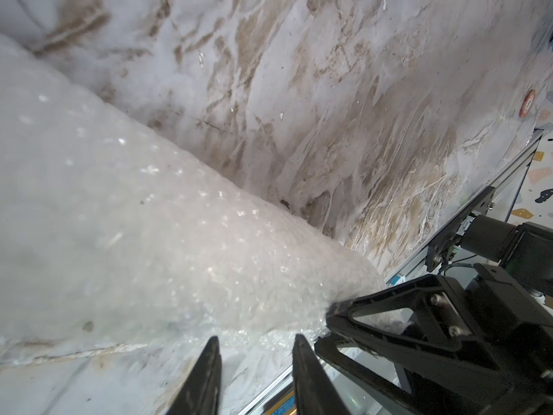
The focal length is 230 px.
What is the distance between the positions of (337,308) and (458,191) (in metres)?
0.356

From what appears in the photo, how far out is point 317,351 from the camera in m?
0.162

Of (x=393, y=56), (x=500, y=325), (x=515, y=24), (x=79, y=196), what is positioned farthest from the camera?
(x=515, y=24)

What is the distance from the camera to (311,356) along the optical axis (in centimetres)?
8.0

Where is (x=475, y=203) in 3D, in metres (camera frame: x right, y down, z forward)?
(0.355, -0.006, 0.455)

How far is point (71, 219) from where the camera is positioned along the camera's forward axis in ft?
0.226

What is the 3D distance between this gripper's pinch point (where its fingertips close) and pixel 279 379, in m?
0.232

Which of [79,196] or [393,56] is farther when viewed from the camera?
[393,56]

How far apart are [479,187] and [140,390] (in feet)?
1.881

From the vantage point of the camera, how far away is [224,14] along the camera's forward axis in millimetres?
119

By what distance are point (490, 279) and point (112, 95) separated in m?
0.224

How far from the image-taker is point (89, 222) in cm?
7.2

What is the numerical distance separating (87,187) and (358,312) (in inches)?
6.03

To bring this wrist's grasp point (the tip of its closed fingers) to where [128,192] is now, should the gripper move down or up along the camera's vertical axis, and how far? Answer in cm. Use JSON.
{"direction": "up", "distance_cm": 5.9}

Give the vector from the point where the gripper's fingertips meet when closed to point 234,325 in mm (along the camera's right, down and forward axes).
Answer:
(-12, 0, 17)

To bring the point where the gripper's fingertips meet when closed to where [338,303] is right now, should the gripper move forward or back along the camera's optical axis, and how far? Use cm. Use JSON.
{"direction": "forward", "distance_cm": 6.6}

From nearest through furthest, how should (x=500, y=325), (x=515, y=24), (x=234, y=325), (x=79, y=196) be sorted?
(x=79, y=196)
(x=234, y=325)
(x=500, y=325)
(x=515, y=24)

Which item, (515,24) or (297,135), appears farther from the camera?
(515,24)

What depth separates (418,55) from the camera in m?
0.223

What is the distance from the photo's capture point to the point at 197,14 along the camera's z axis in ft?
0.366

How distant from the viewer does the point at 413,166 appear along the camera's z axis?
287 millimetres

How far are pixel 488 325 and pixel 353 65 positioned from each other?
177 millimetres

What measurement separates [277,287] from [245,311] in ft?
0.066

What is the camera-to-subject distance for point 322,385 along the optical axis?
67 mm

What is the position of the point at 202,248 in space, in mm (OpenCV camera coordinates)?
(-32, 16, 96)

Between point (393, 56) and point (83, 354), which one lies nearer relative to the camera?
point (83, 354)

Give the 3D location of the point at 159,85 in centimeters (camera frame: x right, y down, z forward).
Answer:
(-5.8, -5.6, 11.1)
